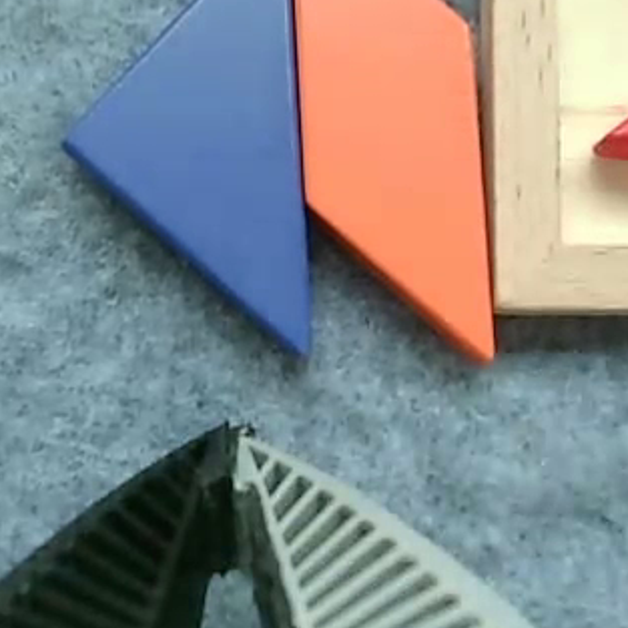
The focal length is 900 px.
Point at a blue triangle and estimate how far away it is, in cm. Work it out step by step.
Position in the image: (193, 135)
Endpoints: (65, 145), (297, 132)
Size in pixels = √((297 − 65)² + (145 − 132)²) = 232 px
Actual size ≈ 3.3 cm
Distance = focal length × actual size ÷ size in pixels = 900 × 3.3 ÷ 232 = 12.8 cm
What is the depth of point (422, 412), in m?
0.132
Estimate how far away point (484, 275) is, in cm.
12.6
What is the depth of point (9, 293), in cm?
13.6
